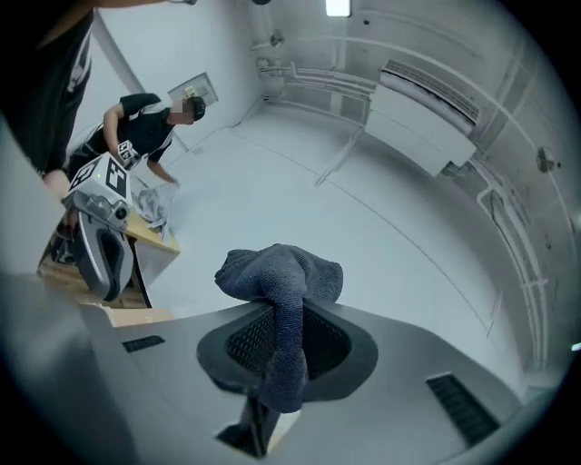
How much further from the camera does the point at (317, 163) appear to be than the point at (405, 235), in centimeters?
37.8 centimeters
How much further from the camera does the point at (359, 265) appear to be than the cloth near (281, 281), in centimeters?
81.0 centimeters
How much further from the camera does the point at (185, 207) appear to be than the point at (358, 224), in centimeters?
27.0 centimeters
How far is the point at (358, 224) away from the cloth near (281, 281), in centimeters?
108.7 centimeters
Guess how far the point at (223, 202) is from the lens. Answer in centimeters.
125.3 centimeters
